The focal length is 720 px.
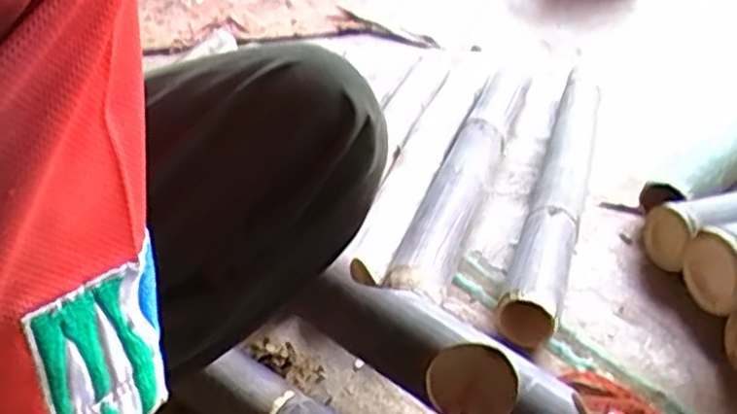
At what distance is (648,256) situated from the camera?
795 millimetres

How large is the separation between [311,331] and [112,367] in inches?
17.72

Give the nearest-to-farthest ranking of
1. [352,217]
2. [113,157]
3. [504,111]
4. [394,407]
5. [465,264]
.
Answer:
[113,157], [352,217], [394,407], [465,264], [504,111]

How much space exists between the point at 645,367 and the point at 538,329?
0.112 meters

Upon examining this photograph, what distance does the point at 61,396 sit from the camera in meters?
0.225

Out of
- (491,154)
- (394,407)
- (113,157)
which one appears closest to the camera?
(113,157)

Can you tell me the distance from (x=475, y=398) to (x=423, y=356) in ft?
0.179

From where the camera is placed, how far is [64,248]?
21.8cm

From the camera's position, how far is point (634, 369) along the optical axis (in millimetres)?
684

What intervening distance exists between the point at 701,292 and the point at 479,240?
0.274 meters

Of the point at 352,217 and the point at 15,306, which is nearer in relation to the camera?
the point at 15,306

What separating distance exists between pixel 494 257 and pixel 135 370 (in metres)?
0.611

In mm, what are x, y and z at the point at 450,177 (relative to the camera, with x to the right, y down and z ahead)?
(96, -35, 842)

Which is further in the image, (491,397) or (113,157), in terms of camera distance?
(491,397)

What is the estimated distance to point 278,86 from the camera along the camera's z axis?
378 millimetres

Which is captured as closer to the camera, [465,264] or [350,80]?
[350,80]

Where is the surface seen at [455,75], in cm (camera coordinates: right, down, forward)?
(14.7, -22.3, 122.0)

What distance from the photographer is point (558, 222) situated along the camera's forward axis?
77.1 cm

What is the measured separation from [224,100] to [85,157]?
0.172 meters

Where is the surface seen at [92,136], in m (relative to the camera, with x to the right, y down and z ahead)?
(-0.086, -0.022, 0.224)

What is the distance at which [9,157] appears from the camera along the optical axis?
0.195 meters

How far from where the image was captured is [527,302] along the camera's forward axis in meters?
0.650

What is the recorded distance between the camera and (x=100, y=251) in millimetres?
229
